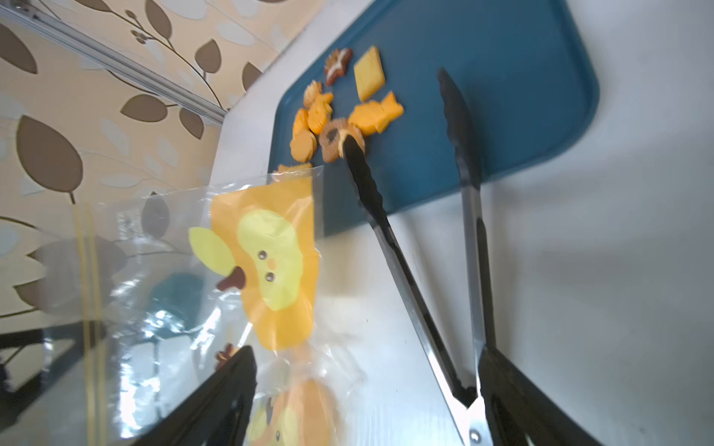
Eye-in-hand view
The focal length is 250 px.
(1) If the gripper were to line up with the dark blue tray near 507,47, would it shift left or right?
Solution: Right.
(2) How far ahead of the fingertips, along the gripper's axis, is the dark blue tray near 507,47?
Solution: Approximately 15.5 cm.
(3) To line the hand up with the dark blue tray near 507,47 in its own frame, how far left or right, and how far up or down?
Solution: 10.4 cm to the right / 11.1 cm up.
